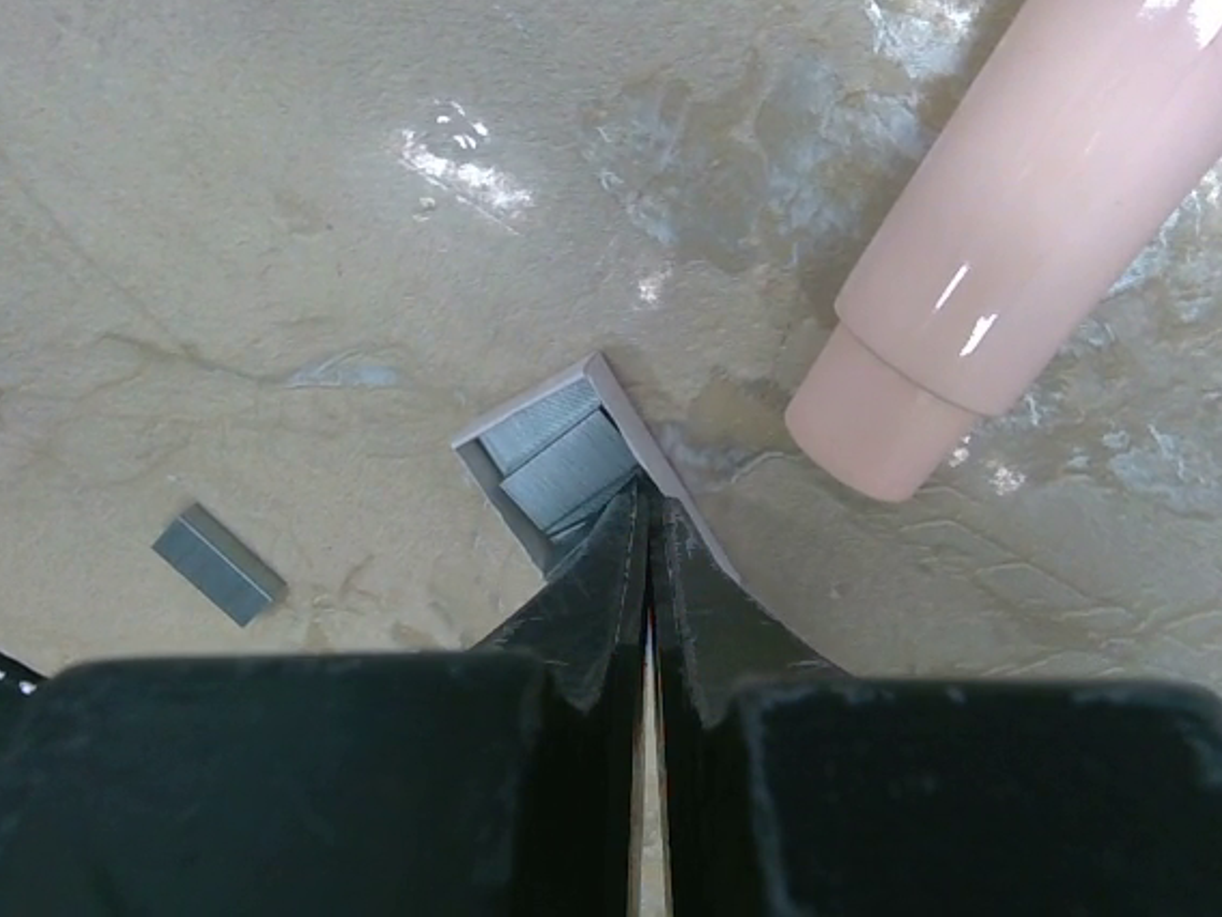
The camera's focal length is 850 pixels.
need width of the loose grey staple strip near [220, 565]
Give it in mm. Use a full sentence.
The loose grey staple strip near [220, 565] is roughly 14 mm across.
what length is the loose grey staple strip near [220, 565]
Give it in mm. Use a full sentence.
In real life, the loose grey staple strip near [220, 565] is about 27 mm long.
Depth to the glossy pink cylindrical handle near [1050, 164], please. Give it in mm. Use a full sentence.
The distance from the camera to the glossy pink cylindrical handle near [1050, 164] is 108 mm.
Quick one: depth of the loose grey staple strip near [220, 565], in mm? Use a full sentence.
Measured from the camera, the loose grey staple strip near [220, 565] is 181 mm away.
